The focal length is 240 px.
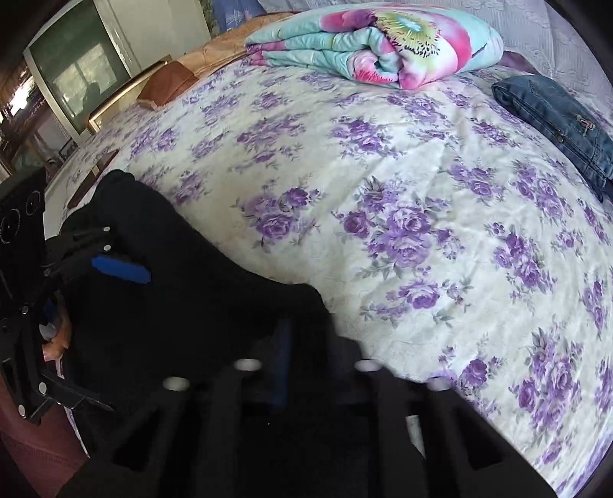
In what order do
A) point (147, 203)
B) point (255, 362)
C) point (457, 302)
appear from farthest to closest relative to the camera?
point (147, 203), point (457, 302), point (255, 362)

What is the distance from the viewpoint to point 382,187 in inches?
6.13

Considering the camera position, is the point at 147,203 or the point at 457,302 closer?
the point at 457,302

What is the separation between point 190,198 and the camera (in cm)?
19.3

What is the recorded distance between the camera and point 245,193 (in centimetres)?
18.0

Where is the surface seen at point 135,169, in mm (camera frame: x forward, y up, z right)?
(253, 131, -247)

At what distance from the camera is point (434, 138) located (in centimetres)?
16.9

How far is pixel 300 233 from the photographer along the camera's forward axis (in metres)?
0.153

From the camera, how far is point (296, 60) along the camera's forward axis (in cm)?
27.3

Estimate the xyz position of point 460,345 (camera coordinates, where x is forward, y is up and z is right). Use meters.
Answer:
(0.102, -0.046, 0.083)

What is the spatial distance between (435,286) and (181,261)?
0.538 ft

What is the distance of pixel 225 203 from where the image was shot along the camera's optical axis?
0.180m

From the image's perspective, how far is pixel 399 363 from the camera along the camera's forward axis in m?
0.106

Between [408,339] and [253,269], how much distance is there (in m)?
0.103

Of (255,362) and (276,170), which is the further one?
(276,170)

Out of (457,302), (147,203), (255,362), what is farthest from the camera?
(147,203)

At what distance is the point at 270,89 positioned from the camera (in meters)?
0.268

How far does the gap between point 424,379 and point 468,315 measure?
0.044m

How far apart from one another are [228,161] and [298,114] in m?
0.091

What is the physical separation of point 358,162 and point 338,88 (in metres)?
0.148

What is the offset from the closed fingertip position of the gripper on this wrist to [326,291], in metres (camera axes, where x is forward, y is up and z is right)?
(0.004, 0.019, 0.010)

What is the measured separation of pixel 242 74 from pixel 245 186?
1.119ft

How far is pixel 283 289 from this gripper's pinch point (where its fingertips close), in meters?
0.025

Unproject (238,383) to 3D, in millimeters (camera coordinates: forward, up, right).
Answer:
(70, -42, -23)

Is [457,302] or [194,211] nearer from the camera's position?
[457,302]

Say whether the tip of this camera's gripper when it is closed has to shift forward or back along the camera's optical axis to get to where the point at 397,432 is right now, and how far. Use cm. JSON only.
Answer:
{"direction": "back", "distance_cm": 8.1}

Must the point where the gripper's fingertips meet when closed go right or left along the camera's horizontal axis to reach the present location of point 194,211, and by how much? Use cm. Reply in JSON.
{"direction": "left", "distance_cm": 9.9}
